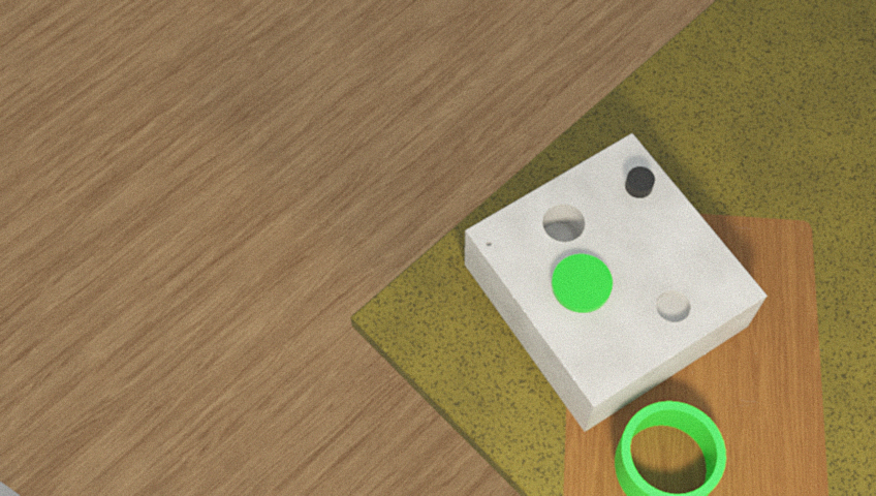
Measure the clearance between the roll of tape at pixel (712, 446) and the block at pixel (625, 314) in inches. roughly 0.8 inches
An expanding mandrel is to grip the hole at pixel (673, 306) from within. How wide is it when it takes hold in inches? roughly 1.2 inches
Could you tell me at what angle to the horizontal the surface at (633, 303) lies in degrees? roughly 0 degrees
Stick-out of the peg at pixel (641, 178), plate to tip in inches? roughly 0.6 inches
